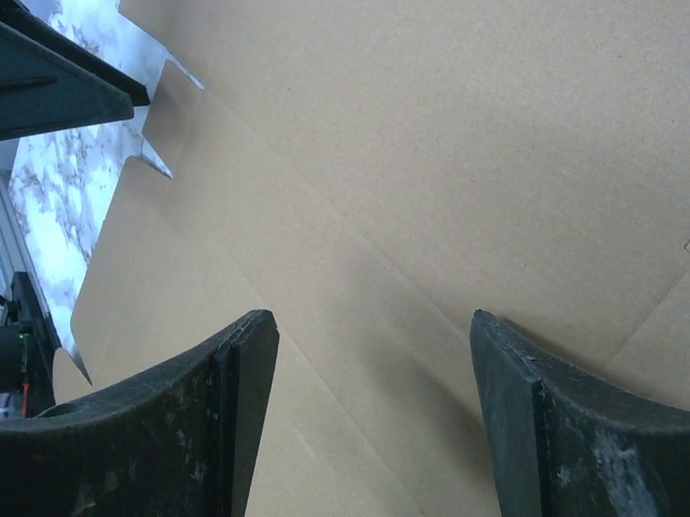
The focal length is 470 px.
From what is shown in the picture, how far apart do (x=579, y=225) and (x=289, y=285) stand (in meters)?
0.131

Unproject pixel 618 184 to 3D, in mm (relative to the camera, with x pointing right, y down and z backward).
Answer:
(77, -21, -124)

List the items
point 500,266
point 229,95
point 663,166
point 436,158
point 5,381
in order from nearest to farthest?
point 663,166 → point 500,266 → point 436,158 → point 229,95 → point 5,381

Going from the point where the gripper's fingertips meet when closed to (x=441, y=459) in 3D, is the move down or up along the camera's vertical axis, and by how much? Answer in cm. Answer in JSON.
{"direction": "down", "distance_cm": 4.9}

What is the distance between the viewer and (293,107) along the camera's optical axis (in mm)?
226

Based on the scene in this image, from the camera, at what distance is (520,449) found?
0.089 metres

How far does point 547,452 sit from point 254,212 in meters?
0.193

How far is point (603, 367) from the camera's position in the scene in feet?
0.405

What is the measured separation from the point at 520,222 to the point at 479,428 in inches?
2.68

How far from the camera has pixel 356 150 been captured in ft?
0.640

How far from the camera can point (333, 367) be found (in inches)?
7.73

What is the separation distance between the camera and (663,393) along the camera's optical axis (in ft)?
0.371

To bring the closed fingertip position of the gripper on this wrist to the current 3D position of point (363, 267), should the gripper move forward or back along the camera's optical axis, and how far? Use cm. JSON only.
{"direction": "forward", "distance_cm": 3.9}

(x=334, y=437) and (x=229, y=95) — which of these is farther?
(x=229, y=95)

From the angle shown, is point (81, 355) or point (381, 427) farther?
point (81, 355)

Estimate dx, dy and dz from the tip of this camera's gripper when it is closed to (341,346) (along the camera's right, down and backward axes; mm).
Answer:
(-10, 16, -45)

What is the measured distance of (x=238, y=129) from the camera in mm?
257

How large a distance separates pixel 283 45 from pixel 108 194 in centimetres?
21.7

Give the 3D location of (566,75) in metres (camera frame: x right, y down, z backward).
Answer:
(0.067, -0.056, -0.136)

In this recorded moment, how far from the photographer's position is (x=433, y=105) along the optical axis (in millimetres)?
169

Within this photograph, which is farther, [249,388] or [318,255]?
[318,255]

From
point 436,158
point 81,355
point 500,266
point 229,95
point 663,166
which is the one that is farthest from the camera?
point 81,355

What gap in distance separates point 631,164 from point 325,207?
0.398 ft

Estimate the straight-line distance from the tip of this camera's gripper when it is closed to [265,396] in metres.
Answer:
0.039

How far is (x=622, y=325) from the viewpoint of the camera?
0.121m

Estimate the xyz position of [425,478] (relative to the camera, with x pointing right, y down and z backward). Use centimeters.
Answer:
(2.8, 7.8, -16.2)

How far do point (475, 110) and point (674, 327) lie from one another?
0.091 m
